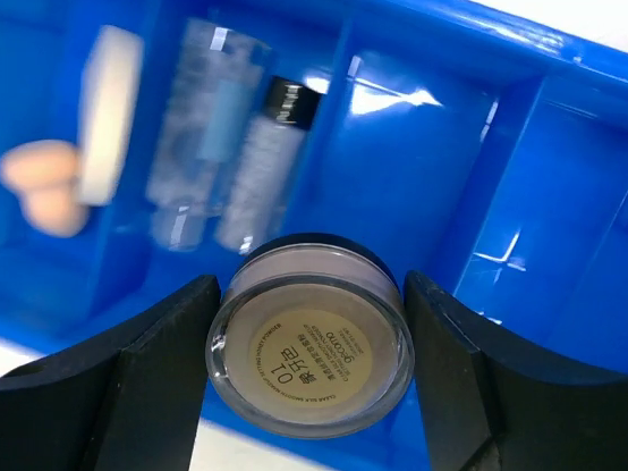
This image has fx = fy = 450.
grip width for the small round compact at (311, 347): 5.5 centimetres
the small round compact at (311, 347) distance from viewpoint: 12.1 centimetres
